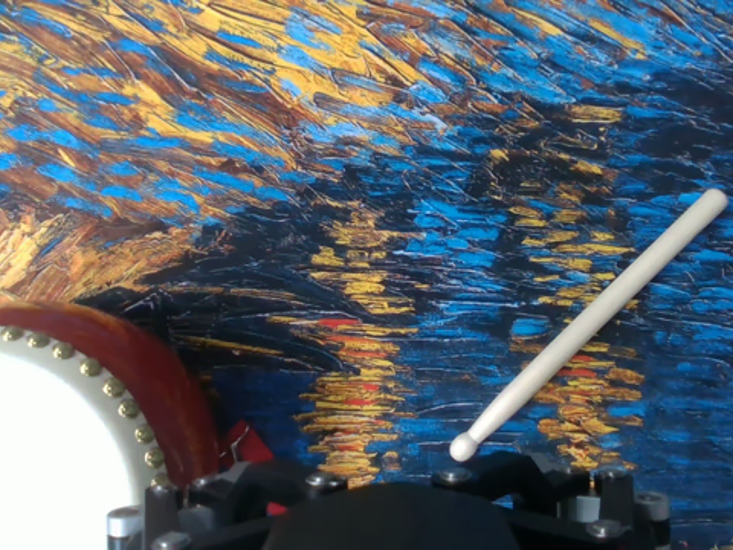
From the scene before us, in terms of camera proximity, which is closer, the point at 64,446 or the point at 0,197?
the point at 64,446

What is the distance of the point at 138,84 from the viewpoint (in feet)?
1.40

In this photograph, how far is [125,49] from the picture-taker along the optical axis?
1.401 ft

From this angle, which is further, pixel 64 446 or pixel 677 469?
pixel 677 469

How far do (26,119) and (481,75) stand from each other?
277mm

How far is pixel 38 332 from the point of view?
328 millimetres

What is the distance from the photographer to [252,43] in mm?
425

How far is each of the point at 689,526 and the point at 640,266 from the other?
16.3cm

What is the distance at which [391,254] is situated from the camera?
1.388 ft

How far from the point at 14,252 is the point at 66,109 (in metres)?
0.09

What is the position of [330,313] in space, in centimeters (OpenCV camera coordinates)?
(-2.2, 2.4, 42.5)

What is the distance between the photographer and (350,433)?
424 mm

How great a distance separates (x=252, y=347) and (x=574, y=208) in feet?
0.71

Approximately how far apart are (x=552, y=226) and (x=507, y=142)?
0.06 meters

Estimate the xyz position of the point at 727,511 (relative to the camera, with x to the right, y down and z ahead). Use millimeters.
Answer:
(222, 145, 418)

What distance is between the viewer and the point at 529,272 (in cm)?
42.0

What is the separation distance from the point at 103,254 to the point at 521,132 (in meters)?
0.27

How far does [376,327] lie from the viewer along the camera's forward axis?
42.4 cm

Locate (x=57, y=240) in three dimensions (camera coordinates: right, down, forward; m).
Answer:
(-0.186, -0.021, 0.429)

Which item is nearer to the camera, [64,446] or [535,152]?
[64,446]

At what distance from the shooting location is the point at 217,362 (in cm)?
42.7
